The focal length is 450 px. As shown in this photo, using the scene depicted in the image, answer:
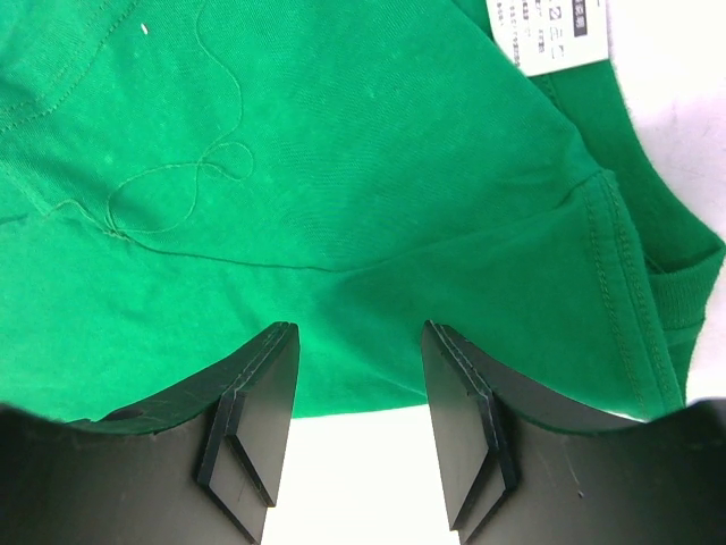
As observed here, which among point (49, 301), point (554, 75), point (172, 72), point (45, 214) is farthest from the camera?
point (49, 301)

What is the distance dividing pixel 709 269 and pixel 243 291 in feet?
0.537

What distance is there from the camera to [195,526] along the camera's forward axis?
6.7cm

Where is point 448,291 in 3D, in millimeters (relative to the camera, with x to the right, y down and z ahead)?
(31, 7, 157)

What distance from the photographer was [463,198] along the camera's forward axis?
149 mm

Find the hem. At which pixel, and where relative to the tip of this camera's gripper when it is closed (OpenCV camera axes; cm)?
[363,376], offset (0.4, 2.4, 3.3)

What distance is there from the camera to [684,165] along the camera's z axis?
13.1cm

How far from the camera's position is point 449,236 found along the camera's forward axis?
0.155 metres

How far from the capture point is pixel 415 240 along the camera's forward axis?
159 millimetres

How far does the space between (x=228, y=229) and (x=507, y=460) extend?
0.141 metres

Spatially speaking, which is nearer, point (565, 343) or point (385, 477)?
point (565, 343)

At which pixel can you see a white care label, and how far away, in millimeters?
(550,27), 126 millimeters

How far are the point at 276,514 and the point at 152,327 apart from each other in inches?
4.66

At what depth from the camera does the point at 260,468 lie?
9.8 centimetres

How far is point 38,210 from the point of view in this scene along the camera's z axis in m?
0.199

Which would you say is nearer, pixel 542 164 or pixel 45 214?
pixel 542 164

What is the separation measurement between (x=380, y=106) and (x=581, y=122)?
0.062m

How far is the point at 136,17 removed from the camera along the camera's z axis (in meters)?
0.157

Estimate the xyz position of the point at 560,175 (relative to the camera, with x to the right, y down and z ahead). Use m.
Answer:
(0.062, -0.029, 0.137)

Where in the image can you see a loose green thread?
[194,187]
